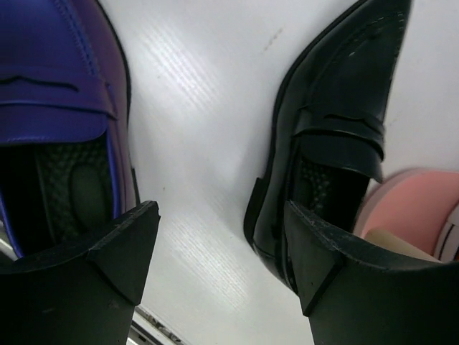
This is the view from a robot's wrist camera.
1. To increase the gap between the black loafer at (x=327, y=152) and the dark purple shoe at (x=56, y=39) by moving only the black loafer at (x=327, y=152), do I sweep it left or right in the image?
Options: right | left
right
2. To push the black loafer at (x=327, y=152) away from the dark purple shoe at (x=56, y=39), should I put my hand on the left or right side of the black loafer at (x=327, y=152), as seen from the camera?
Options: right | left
left
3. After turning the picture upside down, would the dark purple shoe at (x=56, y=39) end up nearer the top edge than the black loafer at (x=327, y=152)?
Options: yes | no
no
